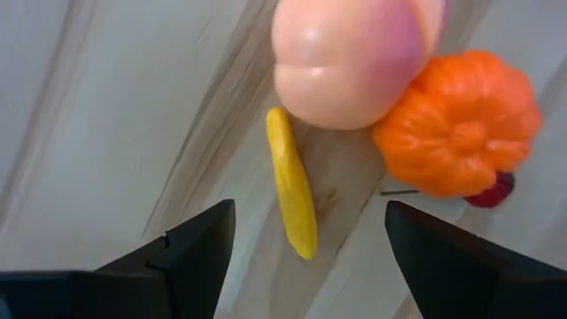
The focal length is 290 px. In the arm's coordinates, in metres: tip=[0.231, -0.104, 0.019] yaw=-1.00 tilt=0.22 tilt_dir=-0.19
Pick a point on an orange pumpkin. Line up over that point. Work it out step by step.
Orange pumpkin: pixel (455, 132)
Where the gripper would land: (306, 203)
Error right in the image ≈ 0.042 m
Error up in the image ≈ 0.032 m
Image right, in the arm's axes = (cos(yaw), sin(yaw)) = (cos(-1.00), sin(-1.00)) = (0.540, -0.841)
Image up, in the arm's axes = (-sin(yaw), cos(yaw)) = (0.841, 0.540)
Move = error right × image right + error up × image up = 0.042 × (0.540, -0.841) + 0.032 × (0.841, 0.540) = (0.050, -0.018) m
Goal = tip + move = (0.231, -0.104) + (0.050, -0.018) = (0.281, -0.122) m
Distance to move = √(0.050² + (-0.018)²) = 0.053 m
Lined up before moving (within 0.02 m)? 0.053 ≥ 0.02, so no
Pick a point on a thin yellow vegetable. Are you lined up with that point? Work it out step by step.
Thin yellow vegetable: pixel (292, 182)
Where the gripper would land: (306, 203)
Error right in the image ≈ -0.007 m
Error up in the image ≈ 0.010 m
Image right, in the arm's axes = (cos(yaw), sin(yaw)) = (cos(-1.00), sin(-1.00)) = (0.540, -0.841)
Image up, in the arm's axes = (-sin(yaw), cos(yaw)) = (0.841, 0.540)
Move = error right × image right + error up × image up = -0.007 × (0.540, -0.841) + 0.010 × (0.841, 0.540) = (0.005, 0.011) m
Goal = tip + move = (0.231, -0.104) + (0.005, 0.011) = (0.236, -0.093) m
Distance to move = √(0.005² + 0.011²) = 0.012 m
Lined up (within 0.02 m)? 0.012 < 0.02, so yes
